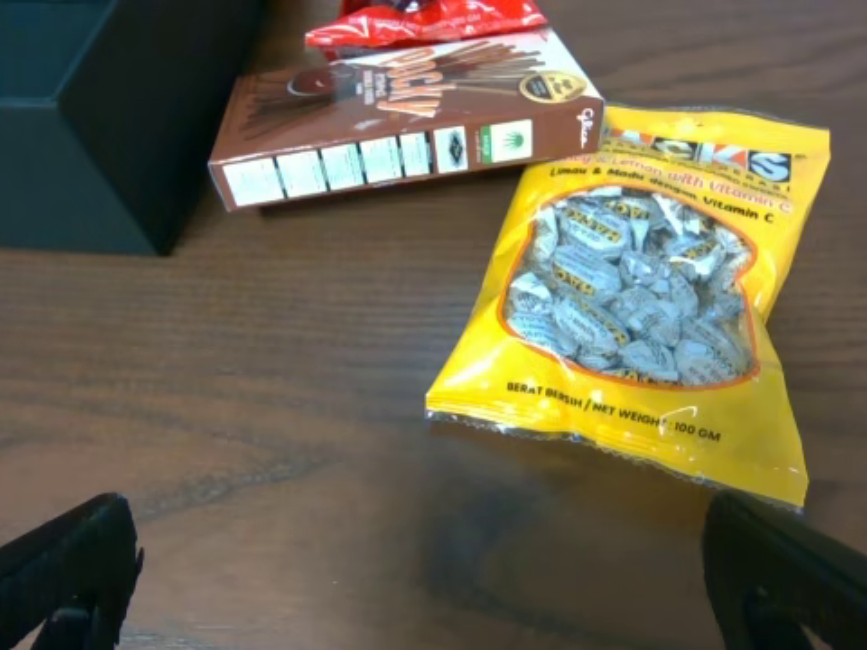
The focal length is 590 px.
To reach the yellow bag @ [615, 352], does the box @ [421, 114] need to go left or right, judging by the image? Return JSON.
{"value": "right"}
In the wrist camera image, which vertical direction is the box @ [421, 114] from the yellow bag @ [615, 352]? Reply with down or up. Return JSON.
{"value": "up"}
